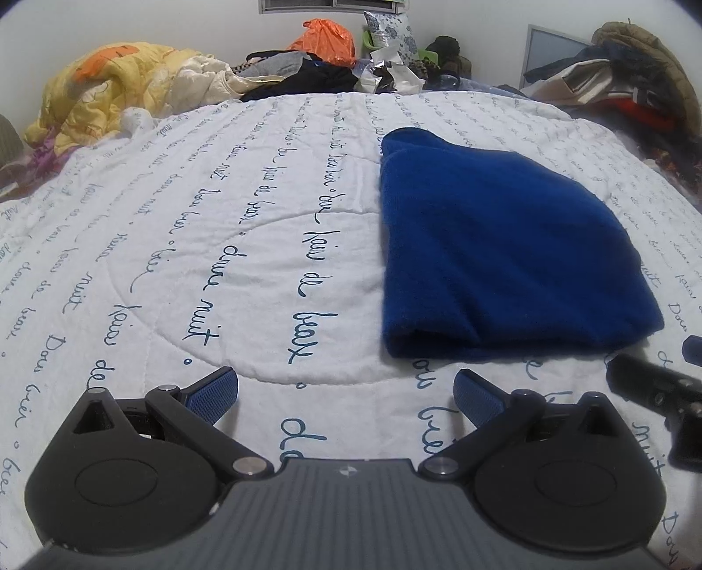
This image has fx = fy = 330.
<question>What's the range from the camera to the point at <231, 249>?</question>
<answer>around 23.7 cm</answer>
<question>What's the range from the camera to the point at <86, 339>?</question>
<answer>around 17.0 cm</answer>
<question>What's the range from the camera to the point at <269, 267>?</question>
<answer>around 22.1 cm</answer>
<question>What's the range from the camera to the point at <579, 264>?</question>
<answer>around 18.6 cm</answer>
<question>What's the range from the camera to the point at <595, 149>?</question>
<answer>around 49.9 cm</answer>
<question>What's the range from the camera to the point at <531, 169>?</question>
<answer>around 28.3 cm</answer>
